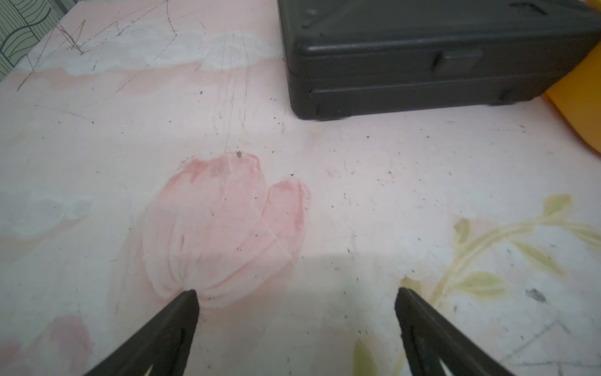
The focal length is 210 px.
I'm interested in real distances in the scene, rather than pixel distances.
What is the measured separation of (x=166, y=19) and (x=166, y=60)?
0.09 m

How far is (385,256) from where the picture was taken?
0.13m

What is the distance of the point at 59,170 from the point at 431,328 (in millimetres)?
254

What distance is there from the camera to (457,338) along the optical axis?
0.07 meters

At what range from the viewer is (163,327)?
0.07 m

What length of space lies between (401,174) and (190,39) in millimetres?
274

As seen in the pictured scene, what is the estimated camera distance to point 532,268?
0.13 metres

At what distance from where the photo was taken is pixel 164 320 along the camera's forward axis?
0.248 ft

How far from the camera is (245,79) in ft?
0.71

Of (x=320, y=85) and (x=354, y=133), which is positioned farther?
(x=354, y=133)

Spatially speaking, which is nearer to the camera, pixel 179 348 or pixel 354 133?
pixel 179 348

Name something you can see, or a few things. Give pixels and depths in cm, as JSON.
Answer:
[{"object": "shut black tool case", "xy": [423, 55], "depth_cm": 14.3}]

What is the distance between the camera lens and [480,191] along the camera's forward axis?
15.2 centimetres

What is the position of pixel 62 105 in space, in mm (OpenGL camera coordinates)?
(-222, 69, -199)

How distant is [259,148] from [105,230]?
11.6 centimetres

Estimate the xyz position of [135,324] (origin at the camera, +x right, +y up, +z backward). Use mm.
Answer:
(-87, -72, -114)

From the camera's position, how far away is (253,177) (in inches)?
6.25
